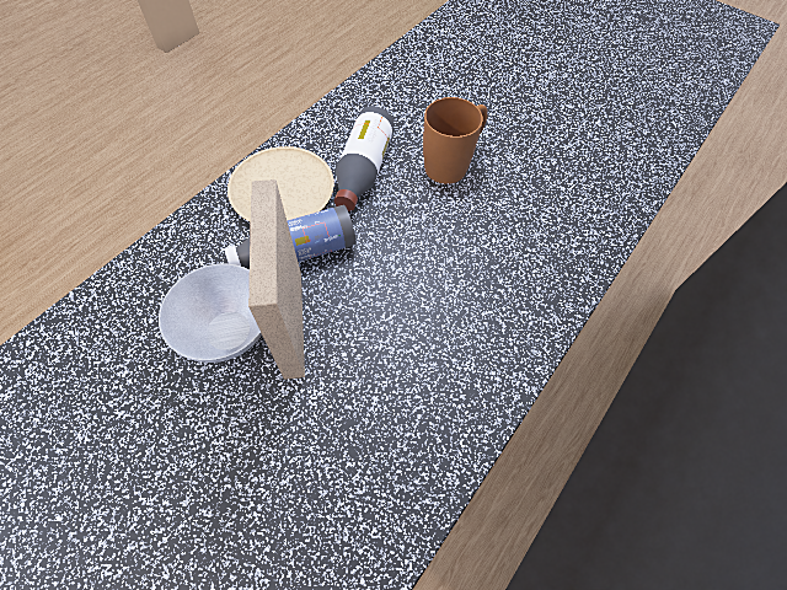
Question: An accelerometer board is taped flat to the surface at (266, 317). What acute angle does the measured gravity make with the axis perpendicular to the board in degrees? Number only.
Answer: 90

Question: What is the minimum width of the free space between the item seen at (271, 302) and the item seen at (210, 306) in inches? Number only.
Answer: 0.2

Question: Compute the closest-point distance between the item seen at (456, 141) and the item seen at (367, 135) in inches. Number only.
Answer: 2.1

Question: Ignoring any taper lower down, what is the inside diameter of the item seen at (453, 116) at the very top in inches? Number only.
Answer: 3.0

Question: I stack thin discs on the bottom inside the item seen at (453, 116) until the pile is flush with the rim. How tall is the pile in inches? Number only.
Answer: 3.6

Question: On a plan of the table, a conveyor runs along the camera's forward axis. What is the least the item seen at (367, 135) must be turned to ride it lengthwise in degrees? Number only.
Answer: 12

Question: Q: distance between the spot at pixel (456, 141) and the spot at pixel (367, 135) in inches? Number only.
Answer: 5.2

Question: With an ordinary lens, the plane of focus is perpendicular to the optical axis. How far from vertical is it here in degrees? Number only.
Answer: 60

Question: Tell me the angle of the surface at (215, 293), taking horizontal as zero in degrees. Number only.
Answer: 53

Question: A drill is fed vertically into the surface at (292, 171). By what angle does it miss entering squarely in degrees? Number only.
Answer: 0

